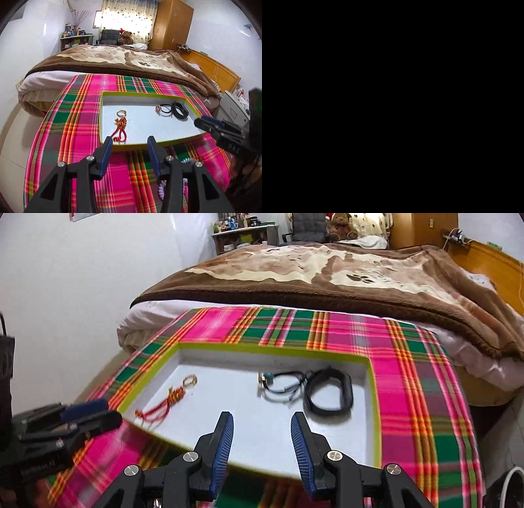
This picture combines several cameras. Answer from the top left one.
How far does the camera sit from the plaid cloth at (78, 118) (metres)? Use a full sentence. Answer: The plaid cloth at (78, 118) has a depth from the camera of 0.210 m.
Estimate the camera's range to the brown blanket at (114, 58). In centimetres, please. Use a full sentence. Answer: The distance between the lens and the brown blanket at (114, 58) is 79.7 cm.
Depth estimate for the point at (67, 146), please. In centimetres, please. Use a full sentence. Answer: The point at (67, 146) appears at a camera distance of 15.5 cm.
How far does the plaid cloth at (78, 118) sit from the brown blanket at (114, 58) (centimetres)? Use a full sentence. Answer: distance from the brown blanket at (114, 58) to the plaid cloth at (78, 118) is roughly 76.4 cm
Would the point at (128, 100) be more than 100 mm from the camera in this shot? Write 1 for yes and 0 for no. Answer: 1
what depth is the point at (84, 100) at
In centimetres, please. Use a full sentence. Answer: The range from the camera to the point at (84, 100) is 25.9 cm.
